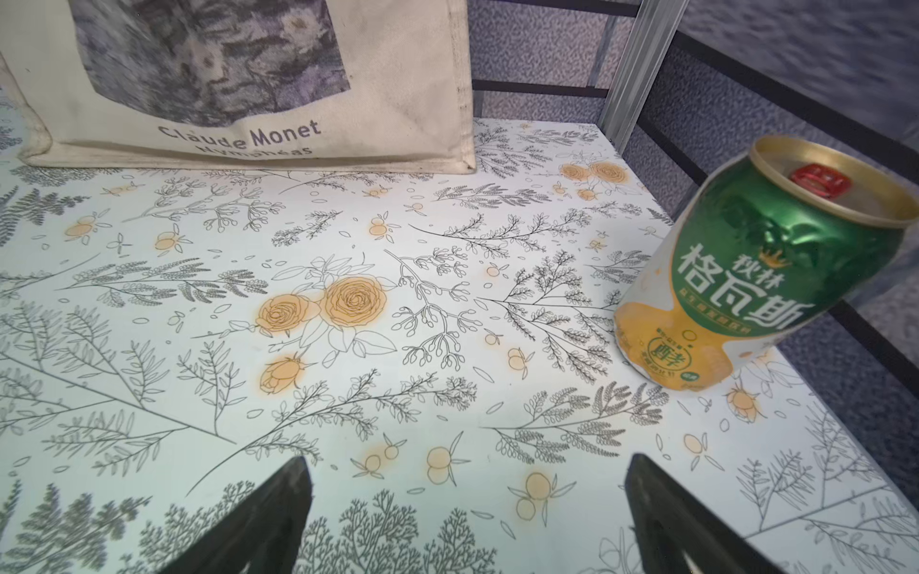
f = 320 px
What's the distance from the claw tips to the green can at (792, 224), in metres?
Answer:
0.135 m.
What is the forward (approach-axis) distance from the jaw tips to the cream tote bag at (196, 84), in metres?
Answer:
0.167 m.
Does reaching the cream tote bag mean moving the hand left or right?
Answer:
Left.
